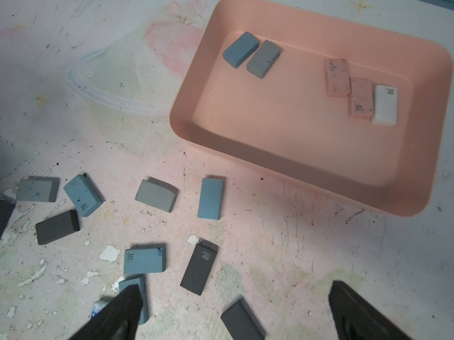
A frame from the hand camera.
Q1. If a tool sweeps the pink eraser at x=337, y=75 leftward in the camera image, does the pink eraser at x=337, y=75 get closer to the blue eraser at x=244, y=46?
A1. Yes

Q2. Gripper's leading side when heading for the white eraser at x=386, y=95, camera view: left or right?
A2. Right

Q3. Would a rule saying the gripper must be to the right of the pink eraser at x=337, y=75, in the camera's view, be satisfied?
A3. No

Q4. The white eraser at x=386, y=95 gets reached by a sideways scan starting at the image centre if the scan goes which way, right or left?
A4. Right

